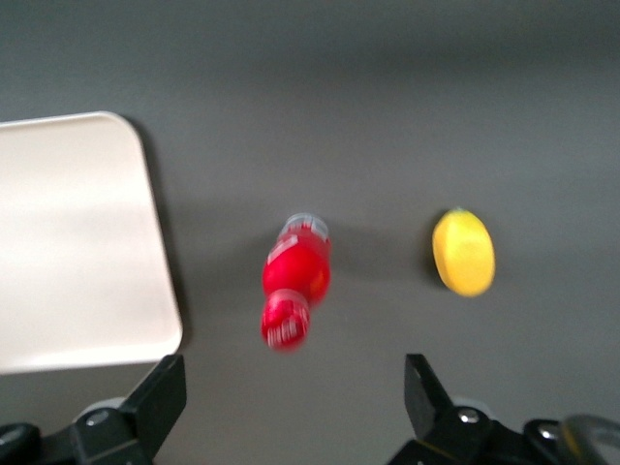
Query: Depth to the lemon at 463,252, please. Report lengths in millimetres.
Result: 334
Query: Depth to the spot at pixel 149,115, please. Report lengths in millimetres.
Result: 351
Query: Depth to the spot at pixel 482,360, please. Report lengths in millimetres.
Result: 406
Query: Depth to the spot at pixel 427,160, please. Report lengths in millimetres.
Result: 356
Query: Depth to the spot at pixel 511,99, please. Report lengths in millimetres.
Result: 343
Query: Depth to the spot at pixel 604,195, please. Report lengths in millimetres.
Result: 361
